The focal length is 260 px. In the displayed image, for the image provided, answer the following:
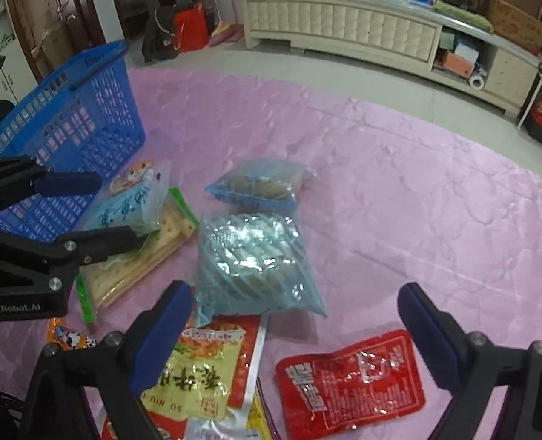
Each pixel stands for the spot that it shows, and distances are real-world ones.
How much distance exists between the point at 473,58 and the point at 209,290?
4.874 ft

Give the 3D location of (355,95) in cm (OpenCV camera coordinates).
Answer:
(36.9, -55.5, 102.2)

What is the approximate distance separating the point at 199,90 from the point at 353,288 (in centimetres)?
34.1

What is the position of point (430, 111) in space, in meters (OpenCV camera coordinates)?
(0.709, -0.490, 0.939)

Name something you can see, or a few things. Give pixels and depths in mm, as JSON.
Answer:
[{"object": "yellow-red packet", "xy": [204, 373], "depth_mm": 124}, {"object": "red sachet", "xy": [348, 384], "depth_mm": 135}]

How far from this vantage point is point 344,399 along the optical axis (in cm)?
13.0

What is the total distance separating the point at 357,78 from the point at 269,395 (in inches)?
52.41

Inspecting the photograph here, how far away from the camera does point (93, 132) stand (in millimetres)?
206

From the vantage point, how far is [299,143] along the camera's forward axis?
26.3 centimetres

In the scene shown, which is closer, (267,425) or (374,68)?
(267,425)

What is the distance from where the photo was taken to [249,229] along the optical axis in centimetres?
16.4

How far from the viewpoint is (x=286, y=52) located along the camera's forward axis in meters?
1.320

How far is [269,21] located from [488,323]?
165.0 cm

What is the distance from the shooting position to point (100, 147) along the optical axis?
223 millimetres

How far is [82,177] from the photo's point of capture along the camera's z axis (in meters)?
0.156

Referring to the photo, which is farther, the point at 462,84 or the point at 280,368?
the point at 462,84

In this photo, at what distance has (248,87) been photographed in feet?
1.105

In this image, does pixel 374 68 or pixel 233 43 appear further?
pixel 233 43
